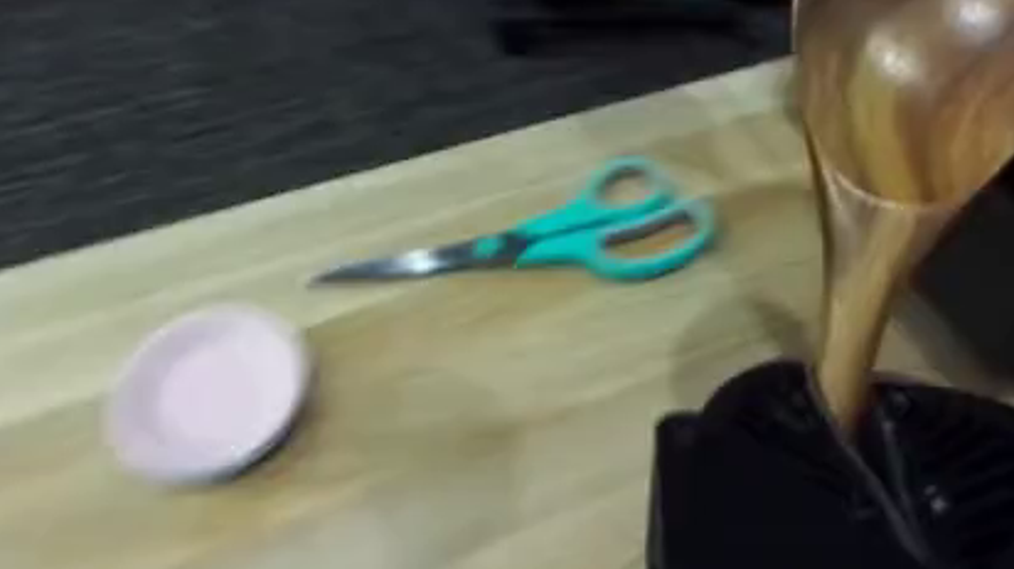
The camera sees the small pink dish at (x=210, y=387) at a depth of 41.4 cm.
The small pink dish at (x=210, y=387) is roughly 8.1 cm across.
